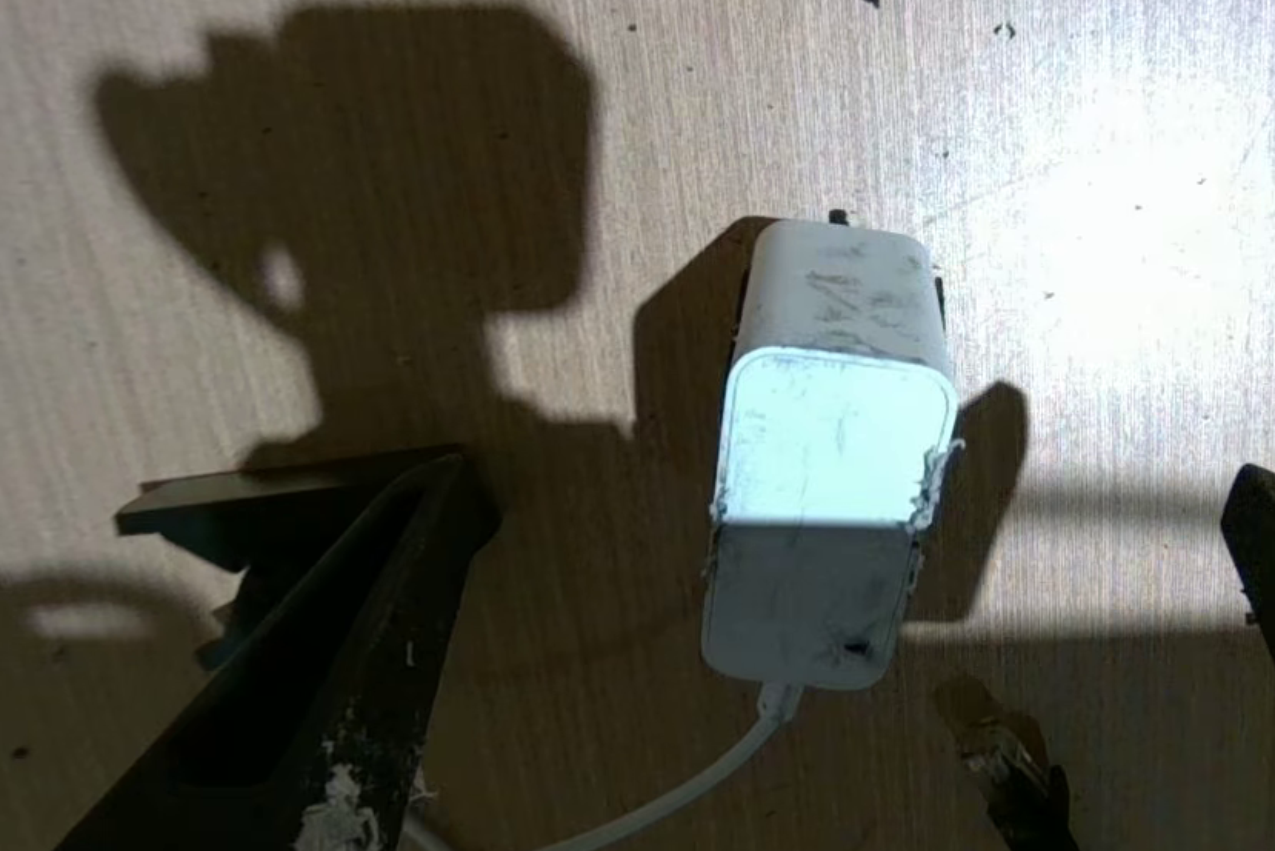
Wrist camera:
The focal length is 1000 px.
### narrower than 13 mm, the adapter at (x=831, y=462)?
nope

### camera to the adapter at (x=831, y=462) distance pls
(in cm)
13.3 cm

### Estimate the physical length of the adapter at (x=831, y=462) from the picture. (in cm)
7.4 cm

